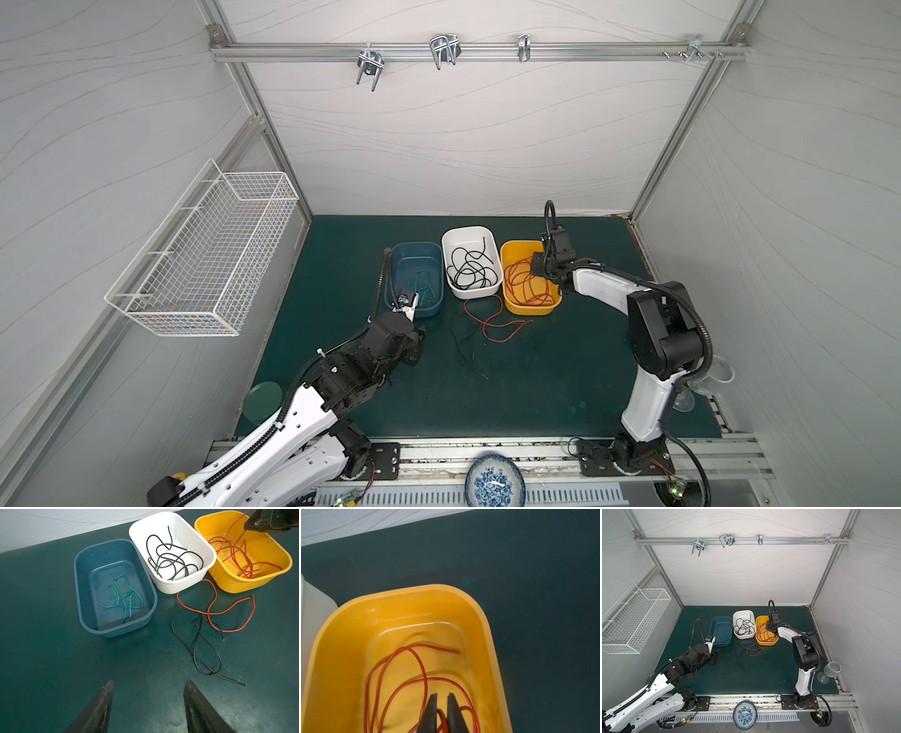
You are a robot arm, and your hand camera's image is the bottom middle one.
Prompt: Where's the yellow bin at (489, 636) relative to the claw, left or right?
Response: right

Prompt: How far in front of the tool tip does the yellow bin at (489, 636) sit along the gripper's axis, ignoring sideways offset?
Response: roughly 3 cm

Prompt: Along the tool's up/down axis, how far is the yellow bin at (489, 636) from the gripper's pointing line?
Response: up: 3 cm

